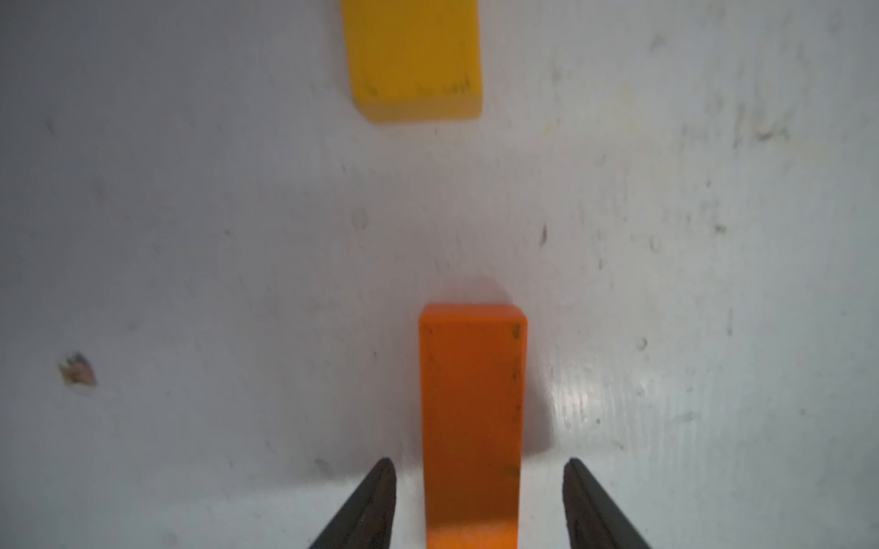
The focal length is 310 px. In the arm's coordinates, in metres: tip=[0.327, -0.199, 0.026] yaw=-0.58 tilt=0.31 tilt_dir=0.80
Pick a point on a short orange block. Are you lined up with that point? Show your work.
Short orange block: pixel (470, 404)
Going straight down, the gripper lands at: (463, 465)
Gap right in the picture: about 0.002 m
Gap up in the picture: about 0.025 m
Picture right, in the arm's axes = (cos(yaw), sin(yaw)) = (cos(-0.58), sin(-0.58)) = (0.836, -0.548)
Picture up, in the arm's axes = (-sin(yaw), cos(yaw)) = (0.548, 0.836)
Move = gap right * picture right + gap up * picture up = 0.002 * (0.836, -0.548) + 0.025 * (0.548, 0.836) = (0.015, 0.020) m
Goal = tip + move = (0.327, -0.199) + (0.015, 0.020) = (0.342, -0.179) m
Length of the move = sqrt(0.015^2 + 0.020^2) = 0.025 m
Lined up (within 0.02 m)? 0.025 >= 0.02, so no
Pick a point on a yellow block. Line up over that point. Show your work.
Yellow block: pixel (414, 56)
Going straight down, the gripper lands at: (463, 465)
Gap right in the picture: about -0.010 m
Gap up in the picture: about 0.101 m
Picture right, in the arm's axes = (cos(yaw), sin(yaw)) = (cos(-0.58), sin(-0.58)) = (0.836, -0.548)
Picture up, in the arm's axes = (-sin(yaw), cos(yaw)) = (0.548, 0.836)
Move = gap right * picture right + gap up * picture up = -0.010 * (0.836, -0.548) + 0.101 * (0.548, 0.836) = (0.047, 0.090) m
Goal = tip + move = (0.327, -0.199) + (0.047, 0.090) = (0.374, -0.109) m
Length of the move = sqrt(0.047^2 + 0.090^2) = 0.102 m
Lined up before moving (within 0.02 m)? 0.102 >= 0.02, so no
